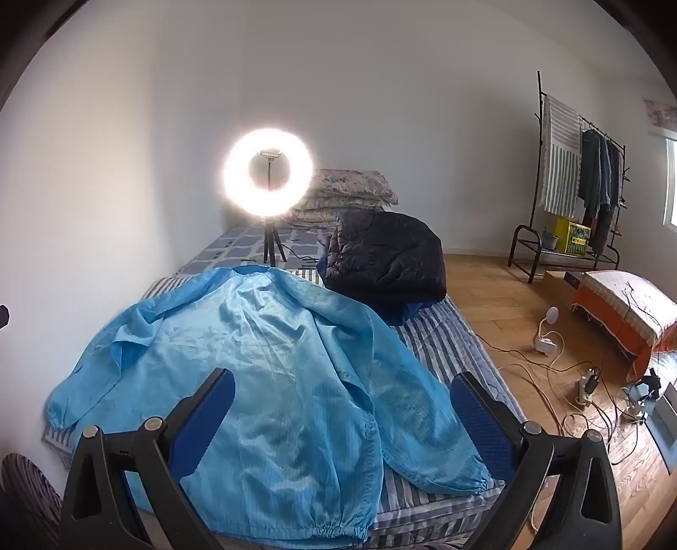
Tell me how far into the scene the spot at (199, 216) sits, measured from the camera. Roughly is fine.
Roughly 41 inches.
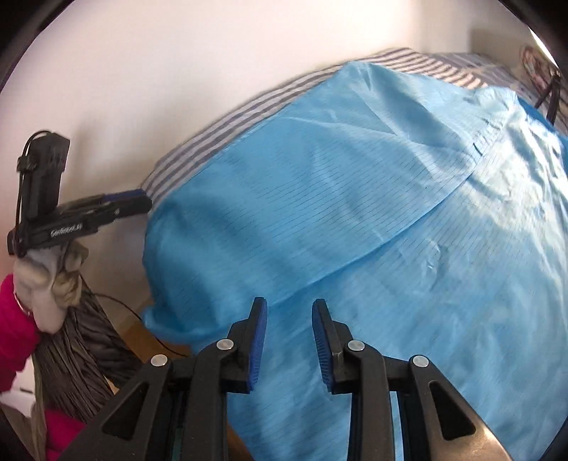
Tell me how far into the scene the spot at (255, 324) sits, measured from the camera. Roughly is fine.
Roughly 3 inches.
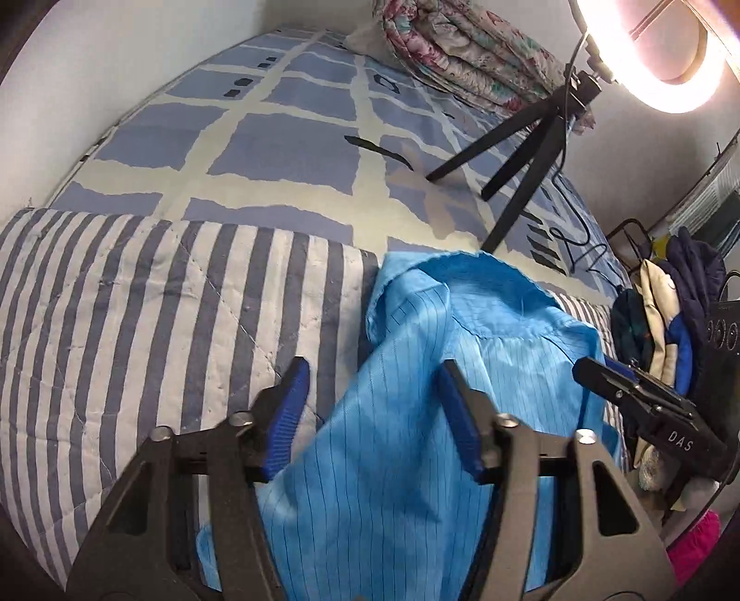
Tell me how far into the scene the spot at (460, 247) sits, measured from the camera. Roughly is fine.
Roughly 9 inches.
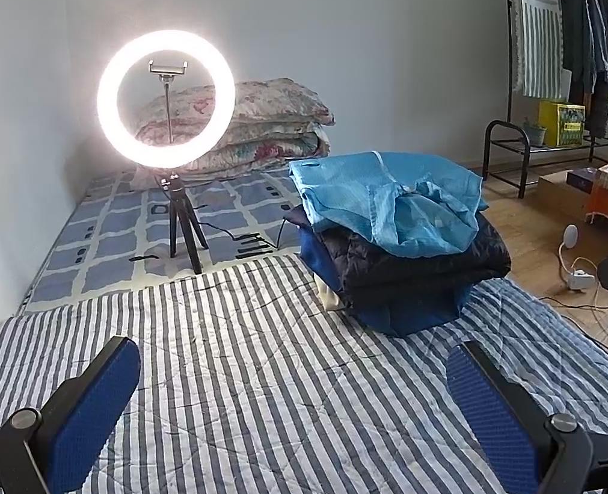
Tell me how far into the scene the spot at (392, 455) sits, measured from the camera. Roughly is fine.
Roughly 14 inches.
